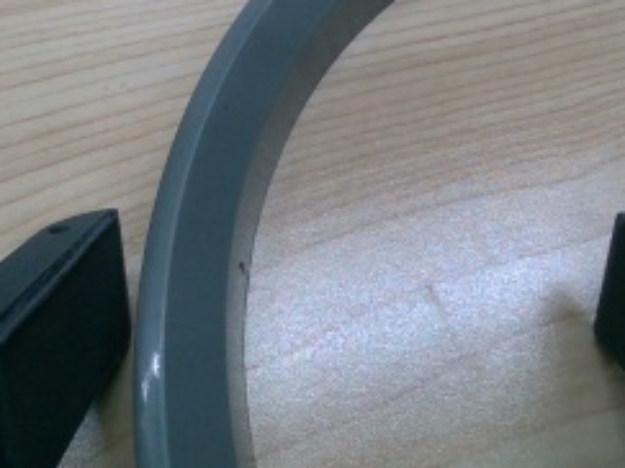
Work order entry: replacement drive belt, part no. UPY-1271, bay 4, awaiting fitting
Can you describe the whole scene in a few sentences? A smooth, curved grey object arcs across a pale surface with visible wood grain. Dark gripper fingers show at the left and right edges of the view. Light reflects off the surface near the middle and right.
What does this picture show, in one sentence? It is a close-up of a curved grey object between two dark gripper fingers, over a pale wood-grain surface.
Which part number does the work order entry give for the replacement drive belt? UPY-1271
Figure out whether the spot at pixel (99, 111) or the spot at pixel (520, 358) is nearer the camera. spot at pixel (520, 358)
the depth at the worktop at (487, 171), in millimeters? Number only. 115
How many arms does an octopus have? An octopus has eight arms.
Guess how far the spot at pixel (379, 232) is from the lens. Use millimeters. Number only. 109
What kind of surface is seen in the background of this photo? Light wood-grain surface
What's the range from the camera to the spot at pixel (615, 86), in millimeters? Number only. 125
